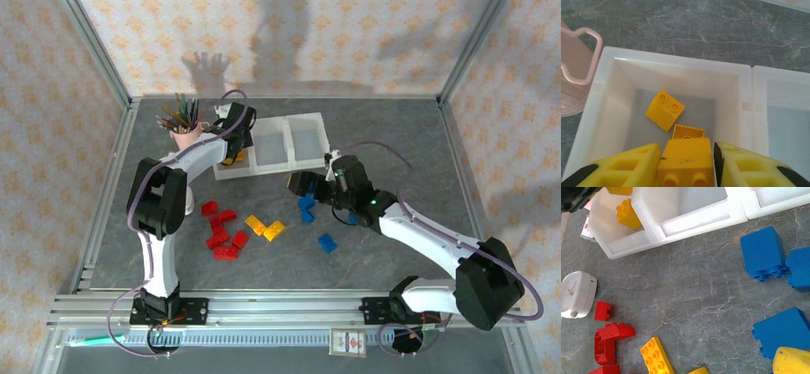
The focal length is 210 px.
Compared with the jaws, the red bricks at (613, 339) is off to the left.
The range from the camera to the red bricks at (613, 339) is 33.5 centimetres.
